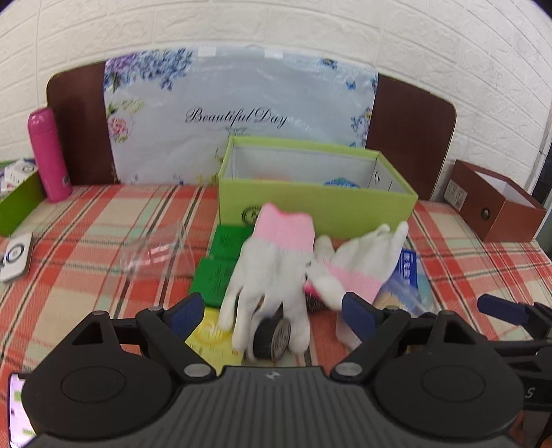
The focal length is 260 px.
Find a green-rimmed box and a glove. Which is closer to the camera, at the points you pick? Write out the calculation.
Green-rimmed box: at (284, 173), depth ≈ 45.9 cm
Glove: at (267, 279), depth ≈ 24.2 cm
Depths: 24.2 < 45.9
Answer: glove
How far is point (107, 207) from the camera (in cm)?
37.5
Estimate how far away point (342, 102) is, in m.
0.39
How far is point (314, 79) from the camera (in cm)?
36.4
